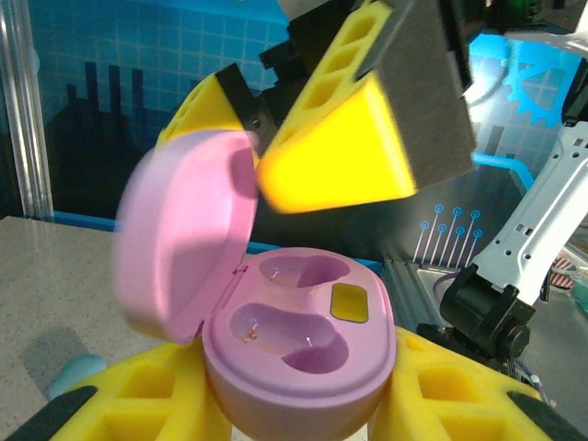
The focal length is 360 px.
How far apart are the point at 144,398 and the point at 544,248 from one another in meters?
0.42

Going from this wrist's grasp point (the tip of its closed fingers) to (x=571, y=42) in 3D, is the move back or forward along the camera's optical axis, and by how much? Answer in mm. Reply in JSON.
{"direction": "forward", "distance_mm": 178}

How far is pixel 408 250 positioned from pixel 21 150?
78.0 centimetres

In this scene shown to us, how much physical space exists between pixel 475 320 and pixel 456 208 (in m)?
0.35

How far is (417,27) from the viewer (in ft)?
0.29

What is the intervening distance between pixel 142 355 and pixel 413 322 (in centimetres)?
54.8

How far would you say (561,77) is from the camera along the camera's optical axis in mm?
601

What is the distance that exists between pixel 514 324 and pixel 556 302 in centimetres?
40.6

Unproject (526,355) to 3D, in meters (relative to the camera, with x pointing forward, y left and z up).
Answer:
(0.527, -0.347, -0.201)

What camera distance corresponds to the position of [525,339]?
38.9 cm

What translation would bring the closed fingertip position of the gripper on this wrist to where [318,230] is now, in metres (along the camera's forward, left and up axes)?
(0.637, -0.048, 0.014)

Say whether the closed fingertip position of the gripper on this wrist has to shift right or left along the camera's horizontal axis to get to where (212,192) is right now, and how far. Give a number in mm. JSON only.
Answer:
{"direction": "left", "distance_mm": 20}

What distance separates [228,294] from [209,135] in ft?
0.12

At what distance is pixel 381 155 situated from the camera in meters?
0.09

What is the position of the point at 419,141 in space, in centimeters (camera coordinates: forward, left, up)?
(9.6, -3.4, 2.1)

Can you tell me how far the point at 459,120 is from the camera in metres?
0.11

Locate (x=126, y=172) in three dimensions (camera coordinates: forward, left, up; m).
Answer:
(0.712, 0.335, 0.095)

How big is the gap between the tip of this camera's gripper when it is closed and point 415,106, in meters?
0.07

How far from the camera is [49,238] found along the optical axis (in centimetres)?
63.3

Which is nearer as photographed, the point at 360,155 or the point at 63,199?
the point at 360,155

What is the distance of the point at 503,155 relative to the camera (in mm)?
657

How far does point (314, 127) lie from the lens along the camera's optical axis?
0.287 feet

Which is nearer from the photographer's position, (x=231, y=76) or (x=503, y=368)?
(x=231, y=76)

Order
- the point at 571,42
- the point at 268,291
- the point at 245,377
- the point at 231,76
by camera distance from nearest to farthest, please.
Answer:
the point at 245,377
the point at 268,291
the point at 231,76
the point at 571,42

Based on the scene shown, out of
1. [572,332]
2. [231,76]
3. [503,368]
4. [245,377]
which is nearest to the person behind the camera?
[245,377]

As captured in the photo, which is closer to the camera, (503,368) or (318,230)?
(503,368)

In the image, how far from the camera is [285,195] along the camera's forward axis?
3.78 inches
